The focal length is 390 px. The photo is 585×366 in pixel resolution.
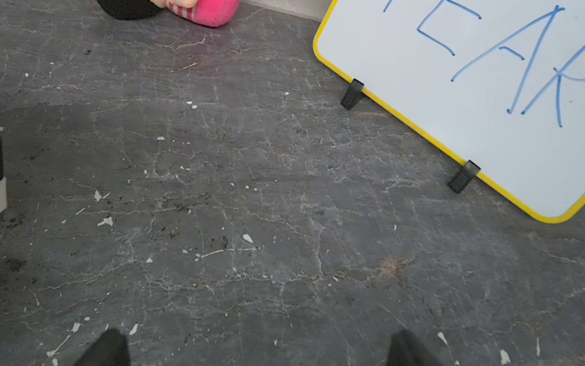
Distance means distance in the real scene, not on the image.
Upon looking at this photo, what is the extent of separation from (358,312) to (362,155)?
5.84 inches

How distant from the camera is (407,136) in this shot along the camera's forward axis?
432 millimetres

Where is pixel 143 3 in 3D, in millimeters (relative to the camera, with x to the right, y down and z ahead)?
(-171, -192, 411)

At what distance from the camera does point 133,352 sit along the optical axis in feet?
0.847

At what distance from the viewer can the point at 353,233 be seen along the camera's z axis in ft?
1.141

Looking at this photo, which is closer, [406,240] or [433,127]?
[406,240]

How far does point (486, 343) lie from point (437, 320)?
0.038m

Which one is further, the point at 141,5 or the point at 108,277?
the point at 141,5

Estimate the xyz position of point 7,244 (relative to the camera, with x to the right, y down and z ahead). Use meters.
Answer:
(-0.203, 0.040, 0.272)

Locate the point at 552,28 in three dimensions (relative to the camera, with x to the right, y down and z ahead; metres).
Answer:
(0.224, -0.126, 0.338)

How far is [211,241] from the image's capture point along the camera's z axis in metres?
0.312

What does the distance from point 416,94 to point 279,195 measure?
179 mm

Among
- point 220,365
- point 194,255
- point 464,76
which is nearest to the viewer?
point 220,365

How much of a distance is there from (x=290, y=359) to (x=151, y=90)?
266 millimetres

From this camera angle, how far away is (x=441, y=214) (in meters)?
0.382

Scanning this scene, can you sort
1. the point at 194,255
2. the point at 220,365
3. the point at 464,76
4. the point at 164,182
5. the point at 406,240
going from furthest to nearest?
the point at 464,76, the point at 406,240, the point at 164,182, the point at 194,255, the point at 220,365

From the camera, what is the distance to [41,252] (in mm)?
275

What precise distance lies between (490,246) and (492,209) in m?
0.043

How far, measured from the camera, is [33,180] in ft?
0.990

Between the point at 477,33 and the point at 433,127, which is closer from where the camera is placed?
the point at 477,33

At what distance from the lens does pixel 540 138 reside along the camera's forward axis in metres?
0.362

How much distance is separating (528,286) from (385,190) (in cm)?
13.6

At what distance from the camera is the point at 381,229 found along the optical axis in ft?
1.170
